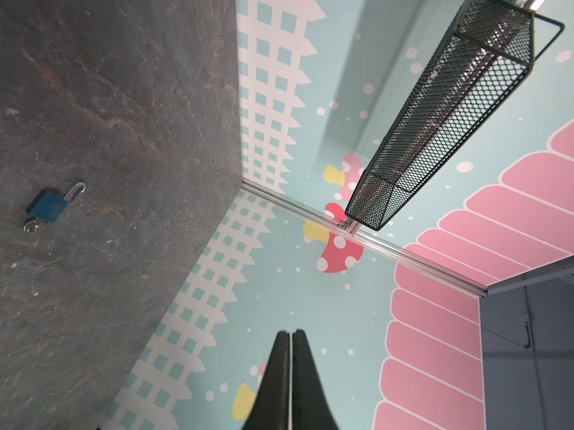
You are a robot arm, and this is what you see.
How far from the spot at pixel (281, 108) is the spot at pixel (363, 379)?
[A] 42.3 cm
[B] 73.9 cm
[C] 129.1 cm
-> [B]
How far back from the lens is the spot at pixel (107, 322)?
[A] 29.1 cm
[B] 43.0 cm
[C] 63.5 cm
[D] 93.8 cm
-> [B]
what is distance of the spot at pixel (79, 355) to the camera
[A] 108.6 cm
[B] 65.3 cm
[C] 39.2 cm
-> [C]
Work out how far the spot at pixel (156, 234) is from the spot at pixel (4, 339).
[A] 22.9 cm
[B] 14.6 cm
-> [A]
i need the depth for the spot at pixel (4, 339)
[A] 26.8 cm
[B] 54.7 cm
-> [A]
